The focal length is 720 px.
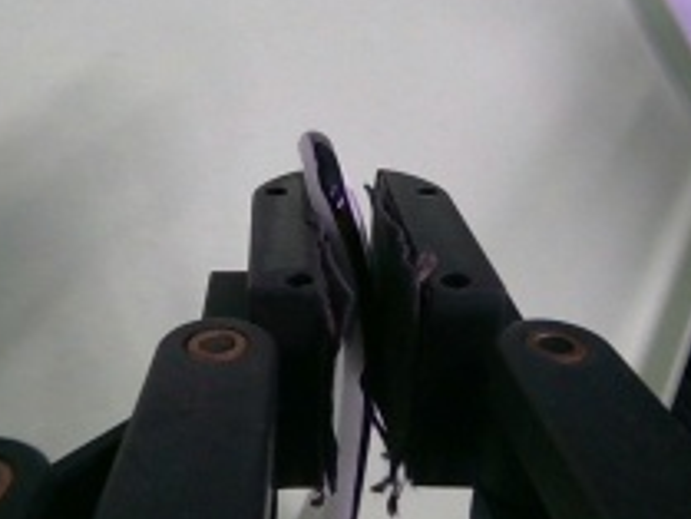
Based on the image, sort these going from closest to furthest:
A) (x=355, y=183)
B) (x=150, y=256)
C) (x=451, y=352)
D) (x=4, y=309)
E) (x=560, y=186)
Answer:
(x=451, y=352), (x=4, y=309), (x=150, y=256), (x=355, y=183), (x=560, y=186)

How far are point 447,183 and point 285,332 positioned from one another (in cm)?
14.9

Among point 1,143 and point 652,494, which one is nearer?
point 652,494

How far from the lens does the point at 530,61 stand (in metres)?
0.257

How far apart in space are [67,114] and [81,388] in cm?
5.5

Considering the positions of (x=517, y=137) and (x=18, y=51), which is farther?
(x=517, y=137)

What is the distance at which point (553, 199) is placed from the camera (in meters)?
0.252

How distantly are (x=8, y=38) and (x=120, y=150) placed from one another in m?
0.031

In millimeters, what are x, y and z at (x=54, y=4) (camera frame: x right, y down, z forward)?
(-61, -53, 142)

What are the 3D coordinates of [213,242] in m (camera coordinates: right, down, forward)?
(-0.030, -0.004, 0.160)

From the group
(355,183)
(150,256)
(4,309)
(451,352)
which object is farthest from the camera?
(355,183)

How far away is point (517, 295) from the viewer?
231 mm

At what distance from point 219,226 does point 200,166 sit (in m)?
0.014

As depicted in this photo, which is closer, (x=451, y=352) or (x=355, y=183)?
(x=451, y=352)

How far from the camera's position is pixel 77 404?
0.135m

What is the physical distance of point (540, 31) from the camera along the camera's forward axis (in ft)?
0.867

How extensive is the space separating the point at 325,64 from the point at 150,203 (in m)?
0.068

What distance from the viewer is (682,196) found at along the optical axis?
1.030ft

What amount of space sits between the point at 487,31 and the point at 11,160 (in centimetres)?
16.8

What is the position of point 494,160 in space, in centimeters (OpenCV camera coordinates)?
(4.7, -3.2, 23.4)

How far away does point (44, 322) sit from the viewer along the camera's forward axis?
0.436ft

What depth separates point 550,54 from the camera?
266 millimetres

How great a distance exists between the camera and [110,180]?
5.73 inches
